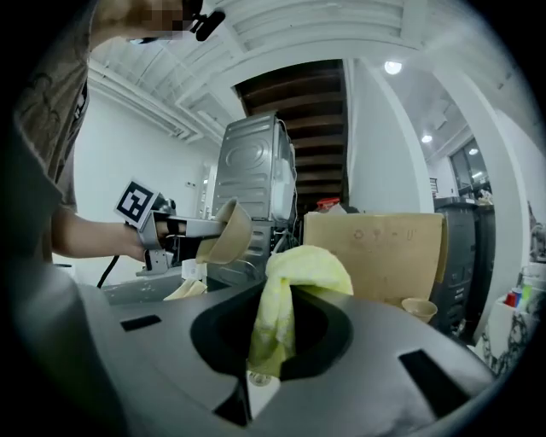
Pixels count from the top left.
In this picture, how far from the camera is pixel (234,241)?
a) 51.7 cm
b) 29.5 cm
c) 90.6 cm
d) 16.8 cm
d)
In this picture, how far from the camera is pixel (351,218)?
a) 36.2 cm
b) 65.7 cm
a)
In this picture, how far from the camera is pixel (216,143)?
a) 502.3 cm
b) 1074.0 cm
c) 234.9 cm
c)
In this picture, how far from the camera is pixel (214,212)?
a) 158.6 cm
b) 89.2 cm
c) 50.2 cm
b)
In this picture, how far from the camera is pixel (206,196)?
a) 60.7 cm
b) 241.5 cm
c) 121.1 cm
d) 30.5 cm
b)
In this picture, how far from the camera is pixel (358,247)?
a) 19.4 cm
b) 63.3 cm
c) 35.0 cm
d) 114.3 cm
c)
